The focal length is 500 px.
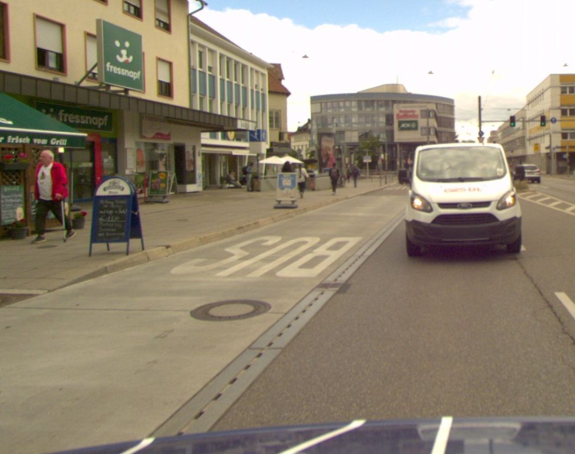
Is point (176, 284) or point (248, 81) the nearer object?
point (176, 284)

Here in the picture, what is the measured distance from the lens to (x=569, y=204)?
1602 centimetres

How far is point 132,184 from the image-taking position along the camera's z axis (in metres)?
20.7

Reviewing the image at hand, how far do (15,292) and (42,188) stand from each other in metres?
3.77

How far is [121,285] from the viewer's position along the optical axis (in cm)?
822

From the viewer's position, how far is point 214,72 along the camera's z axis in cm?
3494

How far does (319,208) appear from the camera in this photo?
18762mm

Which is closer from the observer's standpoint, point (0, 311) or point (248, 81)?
point (0, 311)

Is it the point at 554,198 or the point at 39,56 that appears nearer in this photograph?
the point at 554,198

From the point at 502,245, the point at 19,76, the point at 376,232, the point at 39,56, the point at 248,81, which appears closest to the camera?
the point at 502,245

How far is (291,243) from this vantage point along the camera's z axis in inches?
452

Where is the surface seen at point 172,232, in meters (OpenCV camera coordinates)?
(-2.38, 0.05, 13.05)

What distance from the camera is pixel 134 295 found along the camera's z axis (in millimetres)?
7596

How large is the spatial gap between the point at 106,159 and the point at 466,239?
684 inches

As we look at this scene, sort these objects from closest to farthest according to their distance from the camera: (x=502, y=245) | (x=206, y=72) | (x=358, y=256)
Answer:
(x=502, y=245) < (x=358, y=256) < (x=206, y=72)

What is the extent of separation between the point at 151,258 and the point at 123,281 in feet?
3.15

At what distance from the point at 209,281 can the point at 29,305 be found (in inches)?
80.6

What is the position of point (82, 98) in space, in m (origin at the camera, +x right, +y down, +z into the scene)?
(-5.49, -3.85, 16.74)

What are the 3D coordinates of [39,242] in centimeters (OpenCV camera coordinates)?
(-425, 20, 1131)

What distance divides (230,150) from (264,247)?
2491cm

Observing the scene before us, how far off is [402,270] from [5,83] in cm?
1130

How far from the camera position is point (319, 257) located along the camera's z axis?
962 cm

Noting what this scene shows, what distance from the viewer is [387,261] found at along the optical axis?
29.3ft
